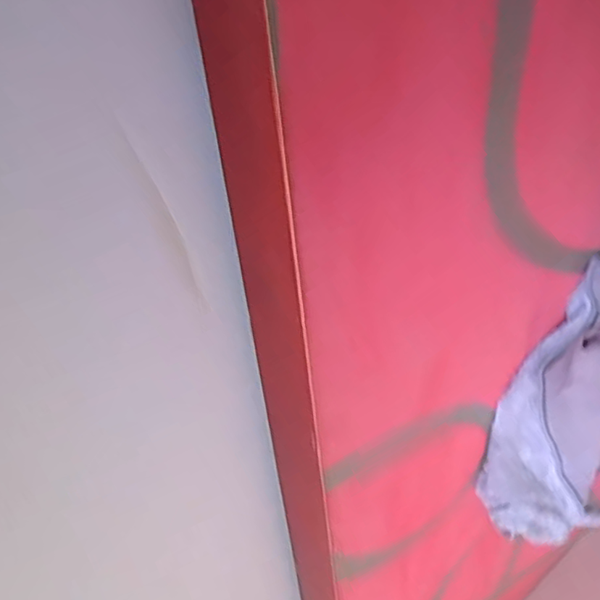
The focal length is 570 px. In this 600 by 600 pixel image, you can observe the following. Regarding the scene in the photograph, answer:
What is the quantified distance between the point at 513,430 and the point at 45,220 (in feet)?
1.272

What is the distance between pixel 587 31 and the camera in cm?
24.7

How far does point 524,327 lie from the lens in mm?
319

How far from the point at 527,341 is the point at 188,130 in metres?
0.286

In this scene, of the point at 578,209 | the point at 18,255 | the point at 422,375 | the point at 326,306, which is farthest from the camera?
the point at 18,255

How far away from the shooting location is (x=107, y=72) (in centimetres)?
35.8

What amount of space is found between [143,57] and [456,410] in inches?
10.97

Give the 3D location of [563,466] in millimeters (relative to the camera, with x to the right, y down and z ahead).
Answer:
(151, 96, 314)

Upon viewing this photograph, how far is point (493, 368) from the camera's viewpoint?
0.313 meters

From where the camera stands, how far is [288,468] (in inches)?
10.97

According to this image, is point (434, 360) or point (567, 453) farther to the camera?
point (567, 453)

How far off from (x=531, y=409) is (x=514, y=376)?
21 millimetres

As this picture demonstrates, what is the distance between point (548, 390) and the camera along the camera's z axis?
308mm

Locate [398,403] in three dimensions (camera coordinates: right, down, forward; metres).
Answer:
(0.047, 0.049, 0.266)

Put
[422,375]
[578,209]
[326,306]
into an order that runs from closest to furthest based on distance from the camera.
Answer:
[326,306]
[422,375]
[578,209]

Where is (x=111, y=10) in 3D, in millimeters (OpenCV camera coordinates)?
(-95, -147, 301)

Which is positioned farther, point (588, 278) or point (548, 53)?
point (588, 278)

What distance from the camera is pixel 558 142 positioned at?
0.266 meters

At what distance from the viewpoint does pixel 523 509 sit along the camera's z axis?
0.335 meters

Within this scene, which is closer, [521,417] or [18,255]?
[521,417]

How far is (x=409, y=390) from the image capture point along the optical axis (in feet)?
0.878

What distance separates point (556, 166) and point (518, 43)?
76 mm
